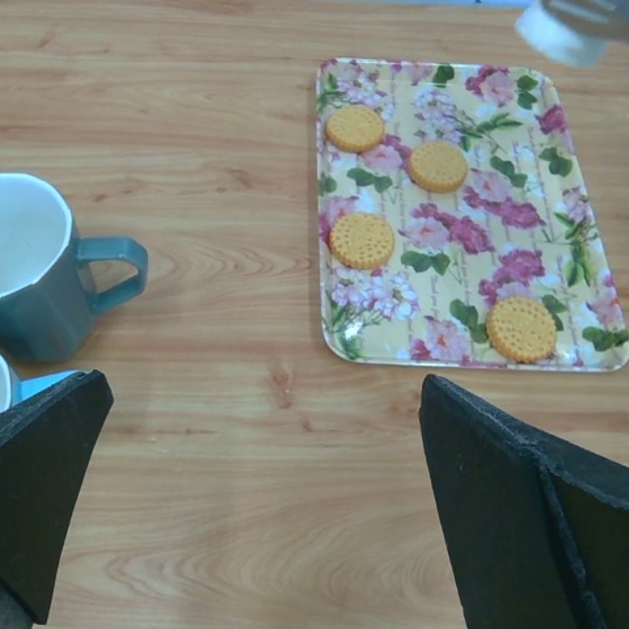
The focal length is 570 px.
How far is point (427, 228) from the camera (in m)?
0.437
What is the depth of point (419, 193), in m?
0.452
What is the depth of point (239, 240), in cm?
43.3
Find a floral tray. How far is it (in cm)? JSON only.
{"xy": [499, 239], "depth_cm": 43.6}
